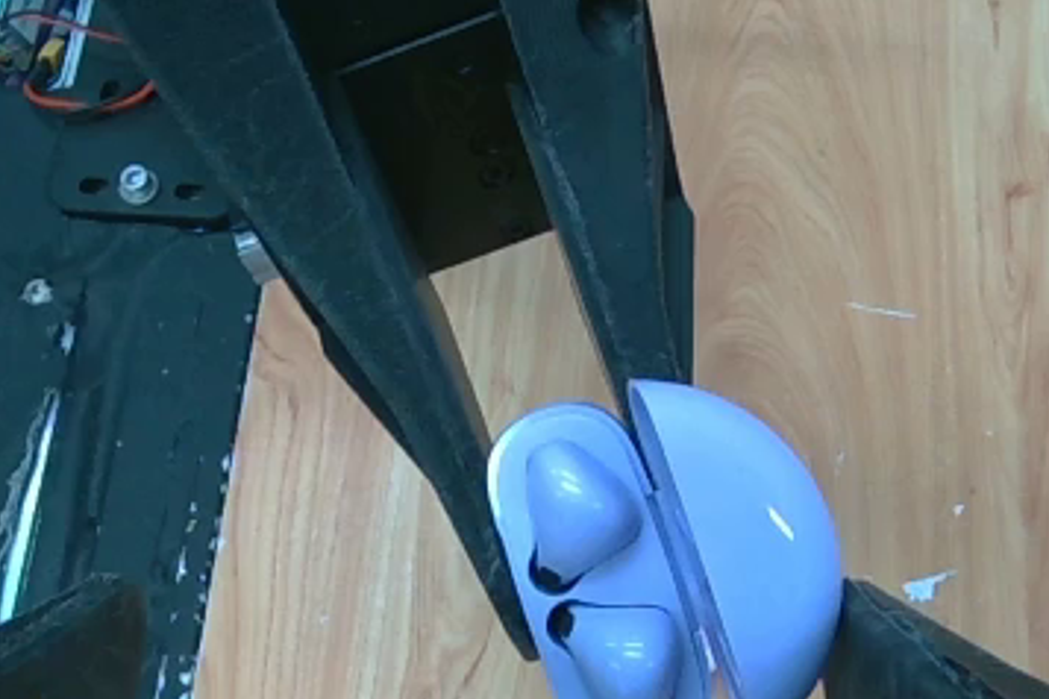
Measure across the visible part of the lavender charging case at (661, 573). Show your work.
True size ≈ 4.1 cm
Edges: (528, 616), (831, 520)
Apparent size = √((831 - 528)² + (616 - 520)²) = 318 px
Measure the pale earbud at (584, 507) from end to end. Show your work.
True size ≈ 1.5 cm
Edges: (580, 448), (589, 571)
Apparent size = √((589 - 580)² + (571 - 448)²) = 123 px
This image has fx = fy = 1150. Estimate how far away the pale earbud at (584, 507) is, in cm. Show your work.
Depth = focal length × true size / apparent size = 1150 × 1.5 / 123 = 14.0 cm
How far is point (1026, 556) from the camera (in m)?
0.358
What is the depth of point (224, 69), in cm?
14.1
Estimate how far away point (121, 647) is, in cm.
14.5
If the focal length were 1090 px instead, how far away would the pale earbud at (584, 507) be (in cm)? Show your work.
Depth = focal length × true size / apparent size = 1090 × 1.5 / 123 = 13.3 cm
